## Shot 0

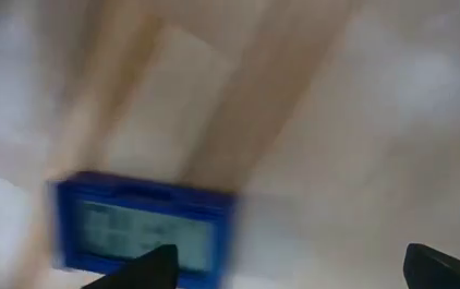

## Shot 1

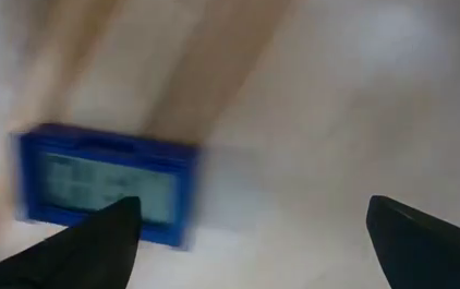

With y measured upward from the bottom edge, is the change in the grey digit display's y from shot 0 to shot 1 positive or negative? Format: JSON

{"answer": "positive"}

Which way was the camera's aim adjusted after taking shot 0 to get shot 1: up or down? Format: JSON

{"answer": "down"}

